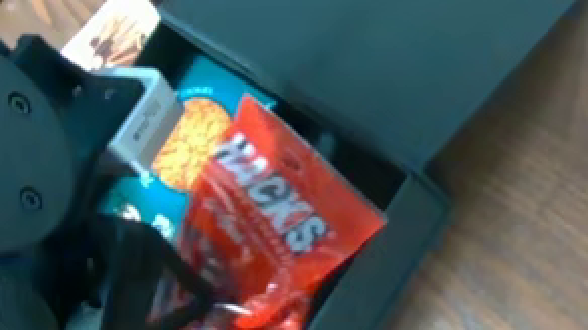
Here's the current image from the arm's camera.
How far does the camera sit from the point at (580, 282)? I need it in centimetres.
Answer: ~33.9 cm
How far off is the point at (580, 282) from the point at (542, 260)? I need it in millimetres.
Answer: ~23 mm
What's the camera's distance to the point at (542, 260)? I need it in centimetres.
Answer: ~35.1 cm
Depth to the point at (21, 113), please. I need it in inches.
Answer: ~7.1 in
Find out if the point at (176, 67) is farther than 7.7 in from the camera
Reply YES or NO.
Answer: YES
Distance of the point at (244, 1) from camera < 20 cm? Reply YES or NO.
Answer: NO
